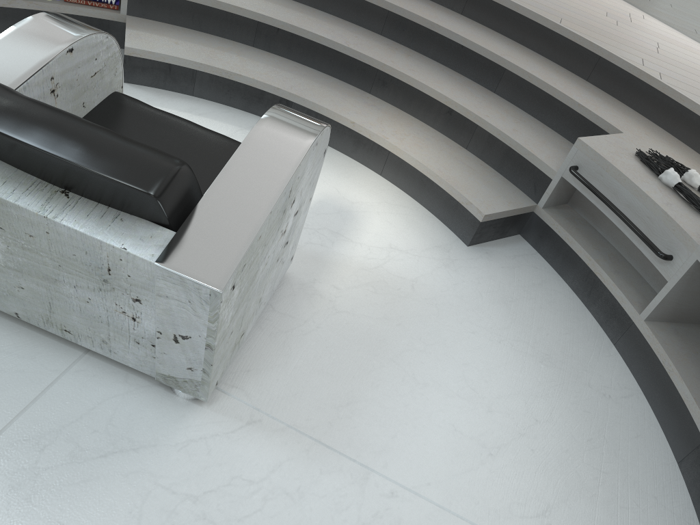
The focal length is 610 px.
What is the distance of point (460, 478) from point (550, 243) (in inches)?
50.6

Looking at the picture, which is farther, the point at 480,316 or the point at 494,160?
the point at 494,160

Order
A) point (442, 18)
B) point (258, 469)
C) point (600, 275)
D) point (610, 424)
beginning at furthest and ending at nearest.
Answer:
point (442, 18)
point (600, 275)
point (610, 424)
point (258, 469)

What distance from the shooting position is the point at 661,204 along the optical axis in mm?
2196

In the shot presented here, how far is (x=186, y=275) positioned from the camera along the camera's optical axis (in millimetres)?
1216

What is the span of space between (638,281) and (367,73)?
5.11ft

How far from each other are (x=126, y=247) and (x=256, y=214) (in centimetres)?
28

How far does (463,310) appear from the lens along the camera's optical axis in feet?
7.33

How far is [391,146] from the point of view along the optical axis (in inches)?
106

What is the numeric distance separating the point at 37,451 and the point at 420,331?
119cm

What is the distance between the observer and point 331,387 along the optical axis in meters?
1.79

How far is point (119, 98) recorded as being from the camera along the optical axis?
182 centimetres

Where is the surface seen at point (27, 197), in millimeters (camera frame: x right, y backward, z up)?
(-667, -1254, 98)

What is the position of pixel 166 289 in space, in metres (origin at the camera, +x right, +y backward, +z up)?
(-0.39, -1.27, -0.09)

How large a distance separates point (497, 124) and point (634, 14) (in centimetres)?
188

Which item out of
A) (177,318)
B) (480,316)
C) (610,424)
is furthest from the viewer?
(480,316)

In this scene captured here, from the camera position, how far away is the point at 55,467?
138 centimetres

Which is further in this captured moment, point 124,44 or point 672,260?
point 124,44

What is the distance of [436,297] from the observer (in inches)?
88.4

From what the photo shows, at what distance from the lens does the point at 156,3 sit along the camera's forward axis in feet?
9.47

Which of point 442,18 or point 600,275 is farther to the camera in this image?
point 442,18

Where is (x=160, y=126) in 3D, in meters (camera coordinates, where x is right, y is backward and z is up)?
(-0.56, -1.78, 0.35)

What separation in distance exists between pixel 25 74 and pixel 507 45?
2.42 metres
